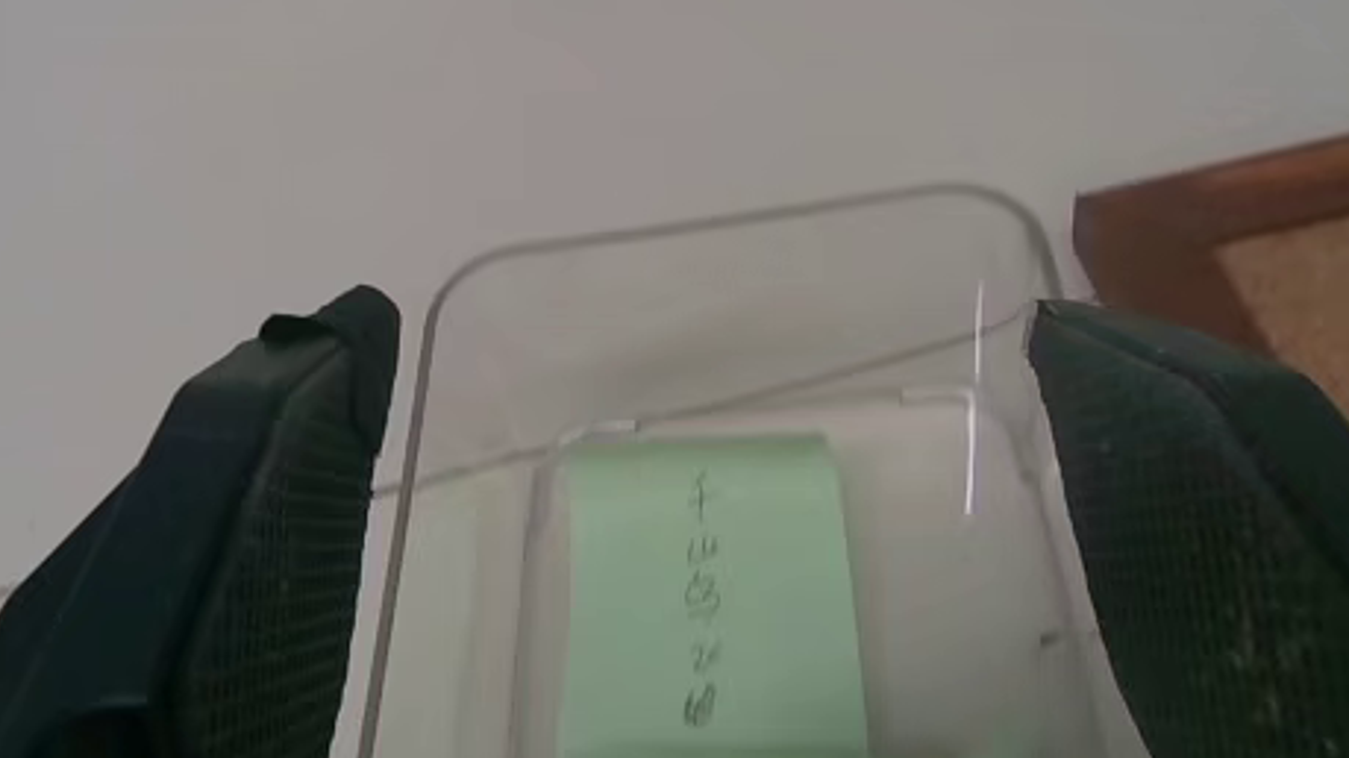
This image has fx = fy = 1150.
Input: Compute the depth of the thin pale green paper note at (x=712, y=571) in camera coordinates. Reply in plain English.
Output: It's roughly 21.1 cm from the lens.
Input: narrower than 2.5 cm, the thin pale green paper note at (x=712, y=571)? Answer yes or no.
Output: No
